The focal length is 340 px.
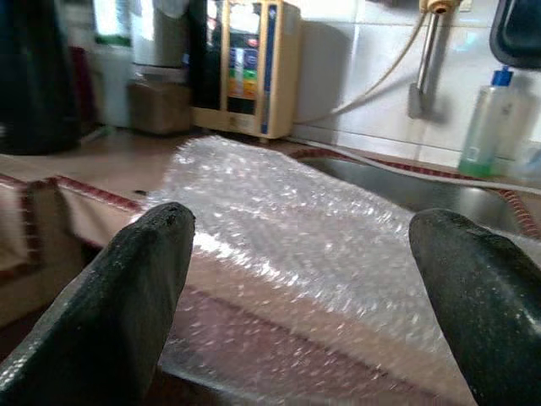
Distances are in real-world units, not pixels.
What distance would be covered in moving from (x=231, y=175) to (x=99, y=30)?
1.885 ft

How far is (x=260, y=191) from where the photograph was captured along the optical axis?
0.393 metres

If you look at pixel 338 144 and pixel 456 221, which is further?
pixel 338 144

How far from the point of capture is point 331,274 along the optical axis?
28.9 cm

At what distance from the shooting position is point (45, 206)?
44.2 centimetres

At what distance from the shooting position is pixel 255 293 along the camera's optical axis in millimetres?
311

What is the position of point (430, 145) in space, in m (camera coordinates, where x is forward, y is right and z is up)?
(0.741, 0.361, 0.114)

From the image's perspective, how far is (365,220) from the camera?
32.5cm

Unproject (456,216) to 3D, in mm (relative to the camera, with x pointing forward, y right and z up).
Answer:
(90, 51, -5)

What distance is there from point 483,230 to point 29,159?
616 millimetres

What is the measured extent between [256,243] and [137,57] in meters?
0.575

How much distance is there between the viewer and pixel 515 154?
0.641 meters

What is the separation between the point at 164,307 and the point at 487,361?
70 millimetres

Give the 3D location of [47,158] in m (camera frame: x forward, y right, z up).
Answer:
(0.535, -0.351, 0.062)

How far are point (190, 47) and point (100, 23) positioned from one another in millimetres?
202

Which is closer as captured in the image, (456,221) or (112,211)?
(456,221)

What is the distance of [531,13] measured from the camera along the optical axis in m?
0.574

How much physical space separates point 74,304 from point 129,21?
79.5cm

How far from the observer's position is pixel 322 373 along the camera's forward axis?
1.048ft

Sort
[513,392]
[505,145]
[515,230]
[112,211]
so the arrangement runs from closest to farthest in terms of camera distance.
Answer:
[513,392] < [112,211] < [515,230] < [505,145]

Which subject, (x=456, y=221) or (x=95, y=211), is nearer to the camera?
(x=456, y=221)

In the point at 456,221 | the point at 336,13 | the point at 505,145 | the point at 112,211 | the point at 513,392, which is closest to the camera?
the point at 513,392

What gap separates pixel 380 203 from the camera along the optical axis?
33.9cm
